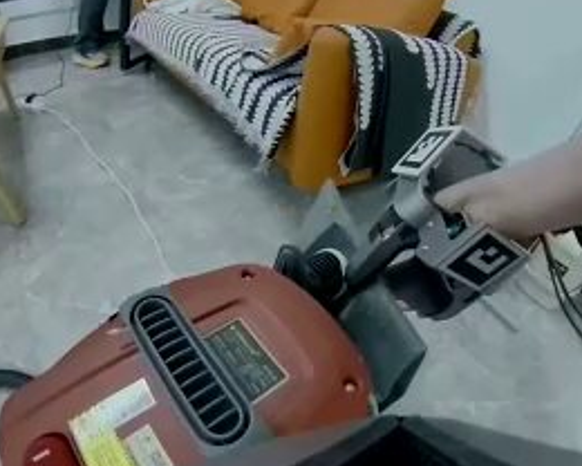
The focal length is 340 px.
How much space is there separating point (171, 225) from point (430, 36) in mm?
1020

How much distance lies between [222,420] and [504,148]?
124.3cm

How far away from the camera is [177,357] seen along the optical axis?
18.5cm

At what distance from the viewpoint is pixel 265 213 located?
1063 millimetres

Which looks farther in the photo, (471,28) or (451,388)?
(471,28)

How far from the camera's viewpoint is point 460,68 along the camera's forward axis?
0.88 m

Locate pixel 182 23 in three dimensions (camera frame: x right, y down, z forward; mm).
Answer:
(-491, -869, 1357)

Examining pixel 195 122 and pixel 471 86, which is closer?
pixel 471 86

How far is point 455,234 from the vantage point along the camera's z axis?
0.783 feet

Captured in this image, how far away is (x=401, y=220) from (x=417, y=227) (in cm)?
2.5

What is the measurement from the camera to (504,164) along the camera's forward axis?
282 millimetres

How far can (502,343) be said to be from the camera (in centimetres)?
74.2

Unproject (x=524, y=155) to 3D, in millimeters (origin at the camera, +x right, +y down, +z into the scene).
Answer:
(793, -289, 978)

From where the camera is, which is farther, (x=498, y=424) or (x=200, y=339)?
(x=498, y=424)

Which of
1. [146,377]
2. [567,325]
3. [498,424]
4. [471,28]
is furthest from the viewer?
[471,28]

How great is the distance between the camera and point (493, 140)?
106.1 cm

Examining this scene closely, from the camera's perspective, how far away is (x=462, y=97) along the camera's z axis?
95.4 centimetres

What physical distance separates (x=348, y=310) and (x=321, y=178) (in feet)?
1.93

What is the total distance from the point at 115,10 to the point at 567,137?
3.06 meters

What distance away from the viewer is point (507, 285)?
3.004 feet

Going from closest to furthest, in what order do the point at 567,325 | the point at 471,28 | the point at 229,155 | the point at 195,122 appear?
1. the point at 567,325
2. the point at 471,28
3. the point at 229,155
4. the point at 195,122

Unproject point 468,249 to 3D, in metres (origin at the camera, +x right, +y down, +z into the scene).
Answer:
(0.127, 0.011, 0.220)

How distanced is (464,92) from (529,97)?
230mm
